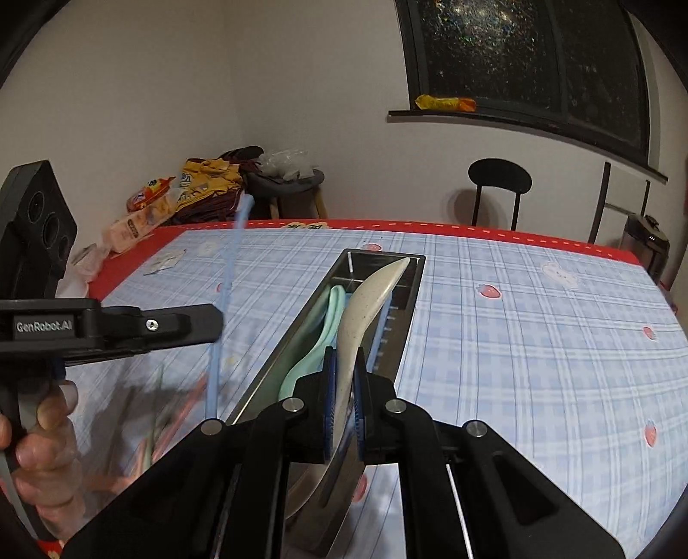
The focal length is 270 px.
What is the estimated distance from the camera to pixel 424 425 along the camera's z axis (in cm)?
7.0

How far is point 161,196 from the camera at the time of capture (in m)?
0.667

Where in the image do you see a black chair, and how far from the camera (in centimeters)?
[499,181], 77.0 centimeters

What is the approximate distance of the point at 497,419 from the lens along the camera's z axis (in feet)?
0.525

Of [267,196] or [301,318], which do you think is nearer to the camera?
[301,318]

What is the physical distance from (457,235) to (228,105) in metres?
1.265

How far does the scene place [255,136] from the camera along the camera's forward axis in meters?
1.121

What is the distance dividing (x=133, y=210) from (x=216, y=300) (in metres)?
0.611

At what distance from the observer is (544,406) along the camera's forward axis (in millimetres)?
154

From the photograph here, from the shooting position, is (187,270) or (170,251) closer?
(187,270)

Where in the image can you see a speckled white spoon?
(366, 310)

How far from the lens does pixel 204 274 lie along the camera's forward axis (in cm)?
39.2

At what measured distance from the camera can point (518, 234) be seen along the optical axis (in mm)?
377

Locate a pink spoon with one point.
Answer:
[177,424]

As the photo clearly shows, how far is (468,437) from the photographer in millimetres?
62

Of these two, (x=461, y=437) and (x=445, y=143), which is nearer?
(x=461, y=437)

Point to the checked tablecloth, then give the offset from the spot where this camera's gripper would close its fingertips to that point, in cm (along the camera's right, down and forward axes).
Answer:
[538, 344], offset (19.2, 2.1, 7.5)

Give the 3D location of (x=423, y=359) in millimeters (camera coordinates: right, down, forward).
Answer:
(72, 65, 220)

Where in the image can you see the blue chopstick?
(228, 275)

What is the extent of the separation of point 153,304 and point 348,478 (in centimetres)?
38.4

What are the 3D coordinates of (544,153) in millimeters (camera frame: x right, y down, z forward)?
(851, -557, 763)

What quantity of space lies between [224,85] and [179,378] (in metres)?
1.352

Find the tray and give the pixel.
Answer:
[400,327]
